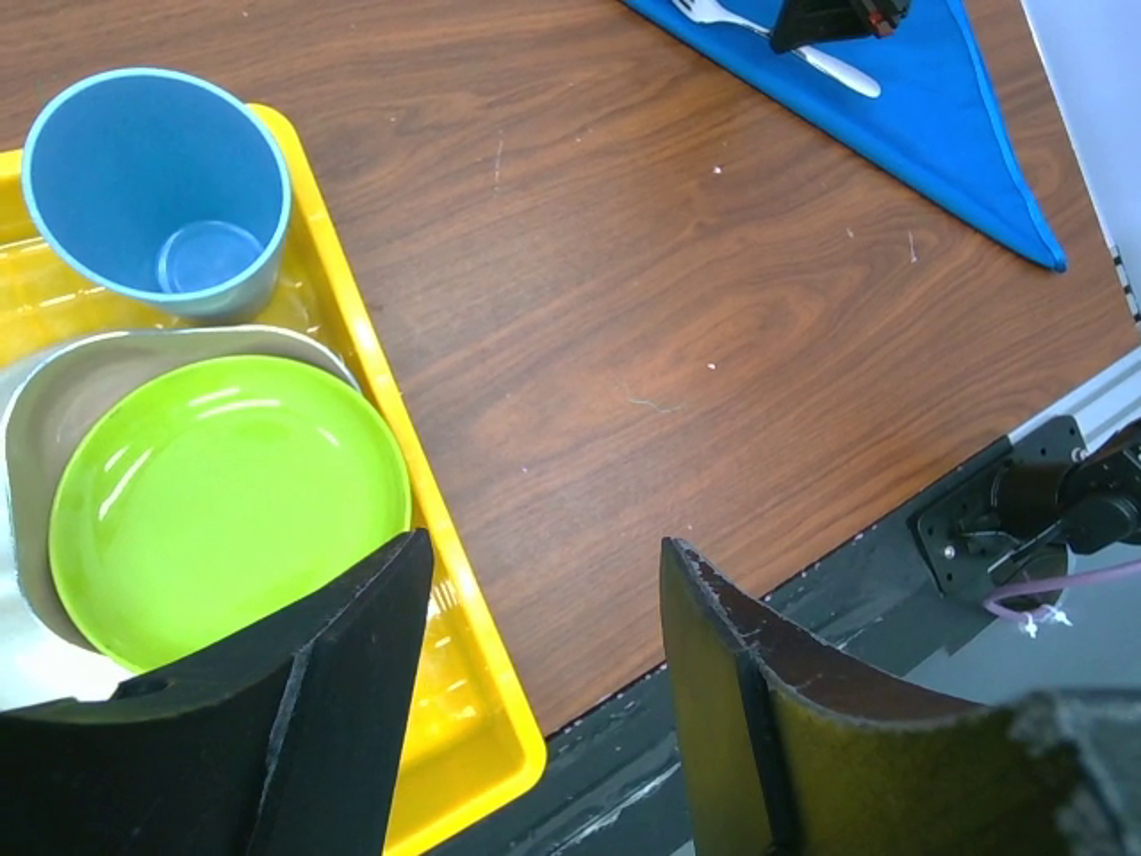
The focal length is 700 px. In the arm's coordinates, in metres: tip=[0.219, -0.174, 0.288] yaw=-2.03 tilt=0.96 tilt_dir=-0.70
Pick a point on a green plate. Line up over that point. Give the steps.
Green plate: at (239, 480)
Spot straight below the gripper: (424, 515)
Error right in the picture ≈ -0.084 m
Error up in the picture ≈ 0.016 m
Picture right, in the arm's axes = (cos(yaw), sin(yaw)) = (cos(-2.03), sin(-2.03)) = (-0.443, -0.896)
Picture up, in the arm's axes = (-sin(yaw), cos(yaw)) = (0.896, -0.443)
Move = error right · picture right + error up · picture up = -0.084 · (-0.443, -0.896) + 0.016 · (0.896, -0.443) = (0.052, 0.068) m
Target = tip + move = (0.219, -0.174) + (0.052, 0.068) = (0.271, -0.106) m
Distance to move = √(0.052² + 0.068²) = 0.086 m
Already lined up (within 0.02 m)? 0.086 ≥ 0.02, so no
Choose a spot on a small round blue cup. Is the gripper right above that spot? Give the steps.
Small round blue cup: at (155, 182)
Spot straight below the gripper: (424, 515)
Error right in the picture ≈ -0.127 m
Error up in the picture ≈ 0.155 m
Picture right, in the arm's axes = (cos(yaw), sin(yaw)) = (cos(-2.03), sin(-2.03)) = (-0.443, -0.896)
Picture up, in the arm's axes = (-sin(yaw), cos(yaw)) = (0.896, -0.443)
Move = error right · picture right + error up · picture up = -0.127 · (-0.443, -0.896) + 0.155 · (0.896, -0.443) = (0.195, 0.045) m
Target = tip + move = (0.219, -0.174) + (0.195, 0.045) = (0.414, -0.129) m
Distance to move = √(0.195² + 0.045²) = 0.200 m
Lined up (within 0.02 m)? 0.200 ≥ 0.02, so no
